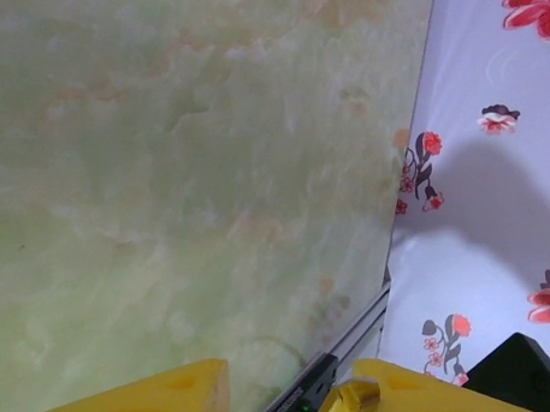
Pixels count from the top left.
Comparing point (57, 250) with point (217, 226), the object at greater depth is point (217, 226).
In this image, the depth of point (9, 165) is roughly 13.9 cm.
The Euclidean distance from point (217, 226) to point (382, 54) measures 26.1 cm.
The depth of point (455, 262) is 61.8 cm.
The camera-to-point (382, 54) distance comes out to 41.9 cm.
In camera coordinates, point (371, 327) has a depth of 61.2 cm.
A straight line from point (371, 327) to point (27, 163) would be 53.7 cm long.
